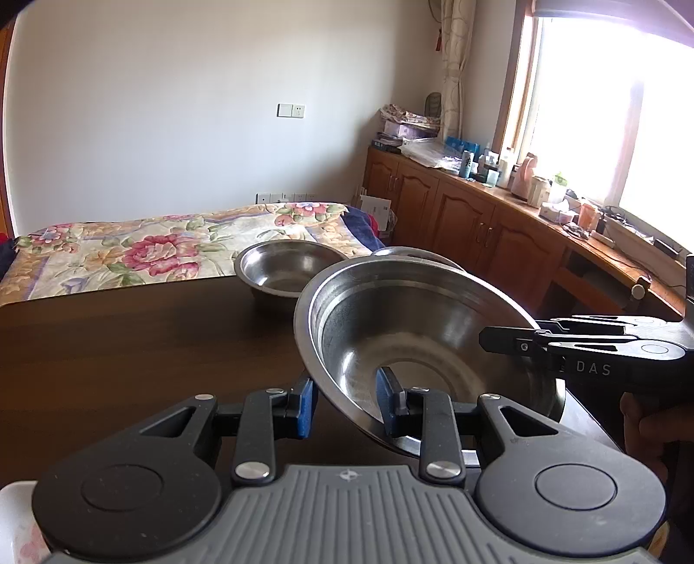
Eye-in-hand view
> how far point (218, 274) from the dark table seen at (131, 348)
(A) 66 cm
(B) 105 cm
A
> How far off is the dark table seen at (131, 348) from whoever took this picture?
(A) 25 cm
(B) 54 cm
A
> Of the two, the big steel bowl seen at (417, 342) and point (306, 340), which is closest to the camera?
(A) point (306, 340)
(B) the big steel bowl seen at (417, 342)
A
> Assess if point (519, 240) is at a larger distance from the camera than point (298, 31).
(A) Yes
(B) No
B
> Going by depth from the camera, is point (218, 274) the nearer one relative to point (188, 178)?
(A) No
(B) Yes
B
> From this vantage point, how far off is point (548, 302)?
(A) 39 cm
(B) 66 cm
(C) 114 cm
C
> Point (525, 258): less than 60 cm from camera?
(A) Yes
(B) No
B
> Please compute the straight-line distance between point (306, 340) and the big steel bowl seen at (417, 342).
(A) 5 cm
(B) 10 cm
B
